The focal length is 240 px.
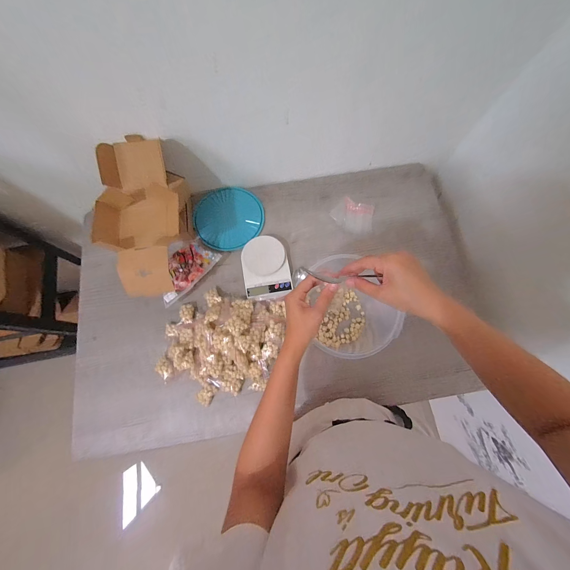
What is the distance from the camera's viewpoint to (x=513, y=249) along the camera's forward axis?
759mm

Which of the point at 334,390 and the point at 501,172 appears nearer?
the point at 334,390

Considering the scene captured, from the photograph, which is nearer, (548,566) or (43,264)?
(548,566)

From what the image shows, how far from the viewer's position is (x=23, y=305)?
29.34 inches

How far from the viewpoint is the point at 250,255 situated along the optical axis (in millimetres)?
682

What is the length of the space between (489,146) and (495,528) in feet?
2.954

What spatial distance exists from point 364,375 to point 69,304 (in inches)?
40.77

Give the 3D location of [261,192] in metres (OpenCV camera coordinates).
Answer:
(-0.075, -0.298, 0.788)

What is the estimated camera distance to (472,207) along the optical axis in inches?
33.34

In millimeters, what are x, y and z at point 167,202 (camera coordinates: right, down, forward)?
(-252, -178, 527)

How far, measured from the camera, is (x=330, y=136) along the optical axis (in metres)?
0.768

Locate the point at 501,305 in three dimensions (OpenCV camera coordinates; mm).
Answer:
(771, 72, 873)

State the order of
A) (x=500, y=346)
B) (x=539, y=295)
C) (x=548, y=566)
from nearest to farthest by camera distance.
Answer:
(x=548, y=566)
(x=500, y=346)
(x=539, y=295)

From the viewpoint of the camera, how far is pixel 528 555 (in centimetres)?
17.8

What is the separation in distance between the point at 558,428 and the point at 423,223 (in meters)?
0.579

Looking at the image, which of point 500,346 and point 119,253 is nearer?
point 500,346

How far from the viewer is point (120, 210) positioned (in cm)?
54.7

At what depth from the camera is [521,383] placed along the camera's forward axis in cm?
30.4

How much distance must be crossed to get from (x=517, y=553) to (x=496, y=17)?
0.968m

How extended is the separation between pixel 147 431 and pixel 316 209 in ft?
2.476

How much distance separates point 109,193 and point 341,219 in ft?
1.909

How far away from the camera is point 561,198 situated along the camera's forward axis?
57.1 centimetres

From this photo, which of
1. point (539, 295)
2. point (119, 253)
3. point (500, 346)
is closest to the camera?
point (500, 346)
